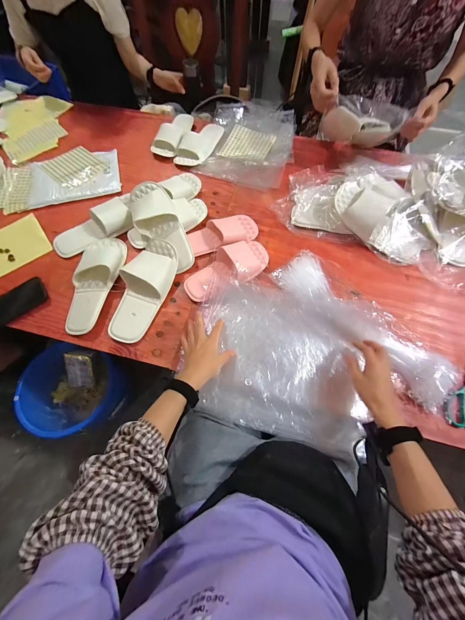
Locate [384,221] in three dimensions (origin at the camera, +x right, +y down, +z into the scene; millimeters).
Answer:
(400, -232, 638)

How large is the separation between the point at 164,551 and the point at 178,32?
5.008 feet

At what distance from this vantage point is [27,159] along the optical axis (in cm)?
82.1

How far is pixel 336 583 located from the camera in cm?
30.4

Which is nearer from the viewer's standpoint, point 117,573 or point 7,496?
point 117,573

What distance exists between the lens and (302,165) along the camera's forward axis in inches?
31.72

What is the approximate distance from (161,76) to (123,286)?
896 mm

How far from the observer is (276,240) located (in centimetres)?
68.3

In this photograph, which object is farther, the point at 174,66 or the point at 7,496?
the point at 174,66

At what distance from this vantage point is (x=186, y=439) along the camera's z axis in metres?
0.473

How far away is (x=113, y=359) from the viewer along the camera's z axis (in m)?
0.841

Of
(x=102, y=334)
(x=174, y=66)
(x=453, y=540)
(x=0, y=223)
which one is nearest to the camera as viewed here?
(x=453, y=540)

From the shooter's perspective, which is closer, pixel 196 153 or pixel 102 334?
pixel 102 334

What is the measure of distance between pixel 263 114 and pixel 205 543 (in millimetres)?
1217

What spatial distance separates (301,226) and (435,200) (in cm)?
33.9

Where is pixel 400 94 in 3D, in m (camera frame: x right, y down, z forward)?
(0.566, -0.725, 0.818)

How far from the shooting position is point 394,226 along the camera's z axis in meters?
0.632

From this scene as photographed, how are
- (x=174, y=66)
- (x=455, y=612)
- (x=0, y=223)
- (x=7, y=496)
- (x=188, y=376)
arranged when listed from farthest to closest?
1. (x=174, y=66)
2. (x=7, y=496)
3. (x=0, y=223)
4. (x=188, y=376)
5. (x=455, y=612)

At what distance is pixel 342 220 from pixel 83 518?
0.768 m

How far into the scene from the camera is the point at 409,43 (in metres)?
0.718

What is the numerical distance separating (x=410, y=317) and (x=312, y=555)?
0.530m

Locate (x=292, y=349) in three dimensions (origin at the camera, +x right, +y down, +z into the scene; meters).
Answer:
(0.137, 0.091, 0.554)

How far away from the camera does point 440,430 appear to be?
1.617 feet
